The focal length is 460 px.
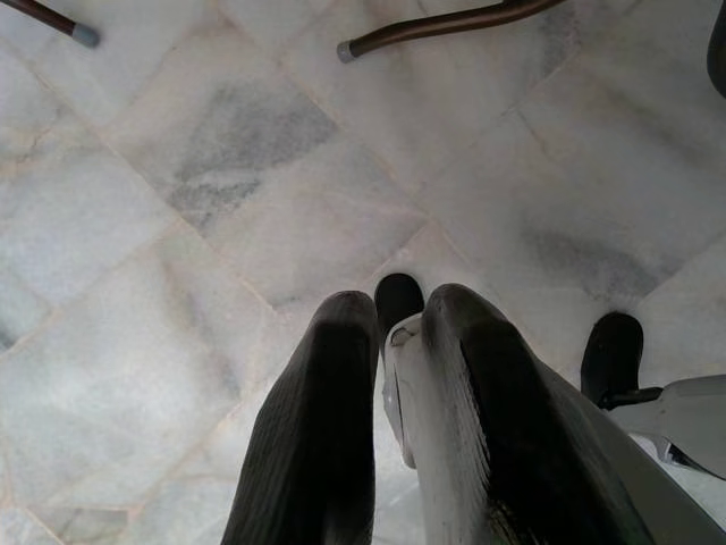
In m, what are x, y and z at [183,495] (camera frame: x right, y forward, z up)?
(-0.259, 0.655, -0.317)

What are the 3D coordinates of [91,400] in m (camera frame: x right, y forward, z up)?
(-0.394, 0.662, -0.184)

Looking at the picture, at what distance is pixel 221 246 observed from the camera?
0.652 m

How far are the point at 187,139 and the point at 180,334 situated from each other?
10.83 inches

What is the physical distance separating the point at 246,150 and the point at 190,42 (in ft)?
0.562

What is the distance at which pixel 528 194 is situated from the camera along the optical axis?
63.5 cm

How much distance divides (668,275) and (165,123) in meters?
0.728

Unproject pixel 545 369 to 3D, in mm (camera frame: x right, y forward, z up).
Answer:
(27, 69, -15)

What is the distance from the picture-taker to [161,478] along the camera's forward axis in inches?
25.86

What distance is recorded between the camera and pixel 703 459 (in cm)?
38.2

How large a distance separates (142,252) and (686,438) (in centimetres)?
67.1

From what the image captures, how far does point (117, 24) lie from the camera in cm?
64.9

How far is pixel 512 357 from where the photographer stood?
0.068 meters

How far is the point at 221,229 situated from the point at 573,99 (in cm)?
51.8

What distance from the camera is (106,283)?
660 mm

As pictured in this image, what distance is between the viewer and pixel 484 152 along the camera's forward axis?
0.635 metres

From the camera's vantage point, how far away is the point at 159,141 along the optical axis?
0.652 meters

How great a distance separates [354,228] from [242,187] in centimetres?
16.7
